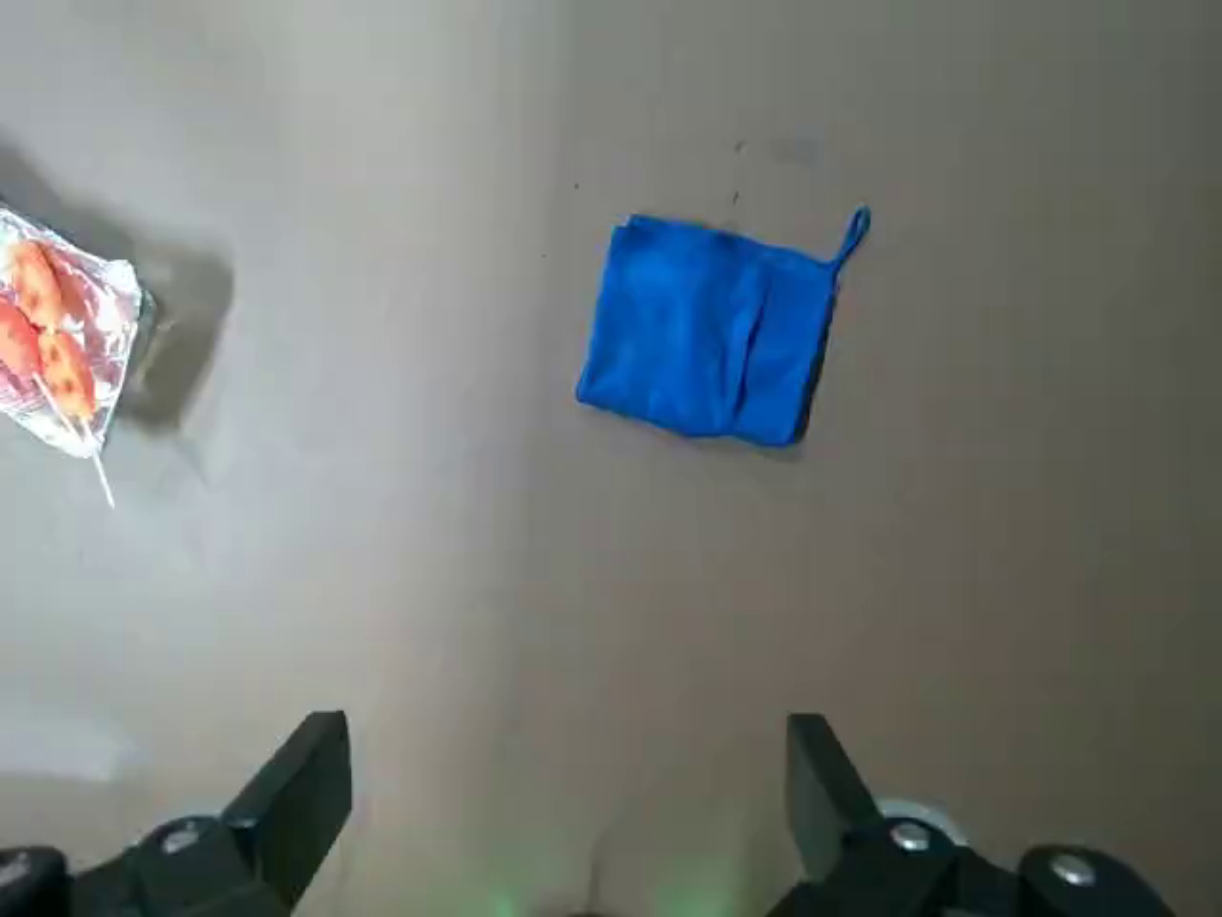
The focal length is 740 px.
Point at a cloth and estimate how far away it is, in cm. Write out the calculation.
Position in the image: (711, 316)
Opposite edges: (603, 281), (824, 332)
Size in the image = sqrt((824 - 603)**2 + (332 - 281)**2) = 227 px
Real size ~ 16.9 cm
Distance from the camera = focal length * real size / size in the image = 740 * 16.9 / 227 = 55.1 cm
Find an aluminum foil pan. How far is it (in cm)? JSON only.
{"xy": [104, 297], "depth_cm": 57.2}
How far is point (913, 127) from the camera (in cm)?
52.7
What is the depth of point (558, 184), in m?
0.547
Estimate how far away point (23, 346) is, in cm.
55.5
